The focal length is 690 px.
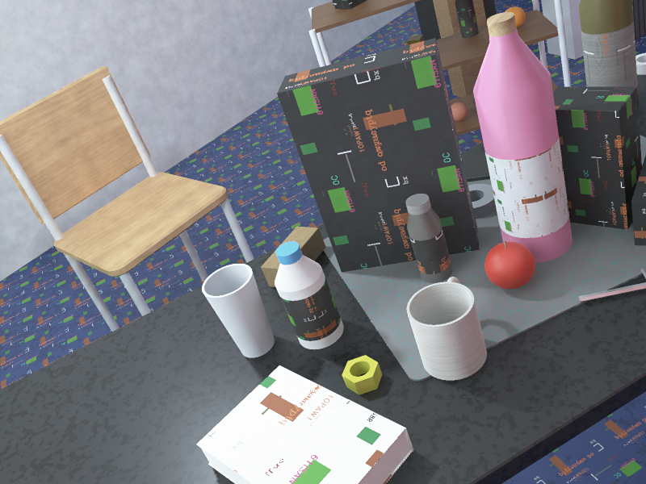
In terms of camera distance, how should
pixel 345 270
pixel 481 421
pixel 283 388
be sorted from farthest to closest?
pixel 345 270 → pixel 283 388 → pixel 481 421

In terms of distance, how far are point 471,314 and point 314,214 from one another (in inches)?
79.69

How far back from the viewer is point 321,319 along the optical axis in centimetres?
86.1

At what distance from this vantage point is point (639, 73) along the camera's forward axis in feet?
4.04

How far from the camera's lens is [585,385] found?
2.333 ft

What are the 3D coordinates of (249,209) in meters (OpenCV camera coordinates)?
(-0.316, -0.140, 2.946)

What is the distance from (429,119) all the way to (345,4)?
46.49 inches

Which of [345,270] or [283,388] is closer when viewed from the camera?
[283,388]

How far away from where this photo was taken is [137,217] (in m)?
2.11

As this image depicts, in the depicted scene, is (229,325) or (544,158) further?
(229,325)

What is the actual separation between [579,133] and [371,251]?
31.3 centimetres

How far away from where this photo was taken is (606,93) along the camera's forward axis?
2.766 feet

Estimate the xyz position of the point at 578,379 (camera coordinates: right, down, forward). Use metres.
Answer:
(0.267, 0.144, 0.720)

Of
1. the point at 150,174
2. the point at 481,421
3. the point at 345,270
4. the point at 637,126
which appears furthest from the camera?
the point at 150,174

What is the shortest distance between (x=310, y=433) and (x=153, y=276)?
2107 mm

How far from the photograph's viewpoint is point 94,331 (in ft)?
8.28

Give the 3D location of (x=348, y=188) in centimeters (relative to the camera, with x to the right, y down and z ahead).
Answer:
(3.4, -7.2, 91.9)

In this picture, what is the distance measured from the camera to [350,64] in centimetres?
85.8

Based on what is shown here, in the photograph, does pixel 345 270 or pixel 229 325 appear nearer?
pixel 229 325

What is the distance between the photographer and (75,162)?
7.035 feet

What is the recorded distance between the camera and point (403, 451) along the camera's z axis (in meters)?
0.70

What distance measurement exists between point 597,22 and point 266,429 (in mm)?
773

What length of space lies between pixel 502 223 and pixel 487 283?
80 mm
